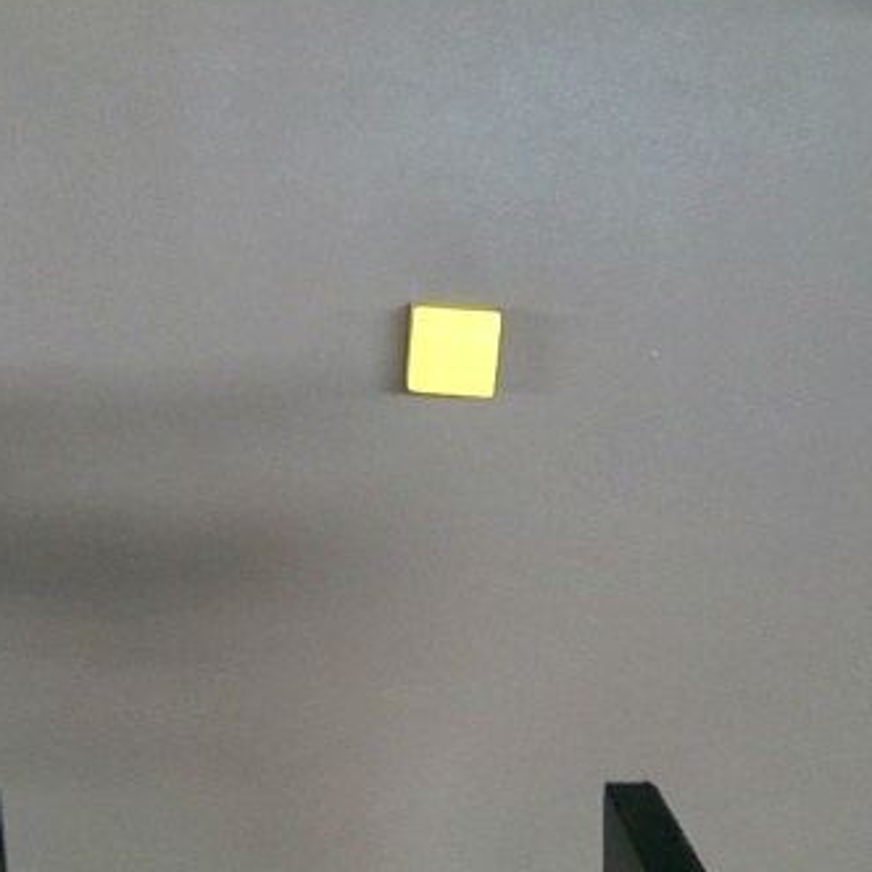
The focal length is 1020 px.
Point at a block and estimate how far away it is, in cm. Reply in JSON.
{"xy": [454, 354], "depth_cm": 58.1}
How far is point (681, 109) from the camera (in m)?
0.595
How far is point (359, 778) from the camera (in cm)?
68.2
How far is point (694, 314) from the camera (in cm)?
61.9
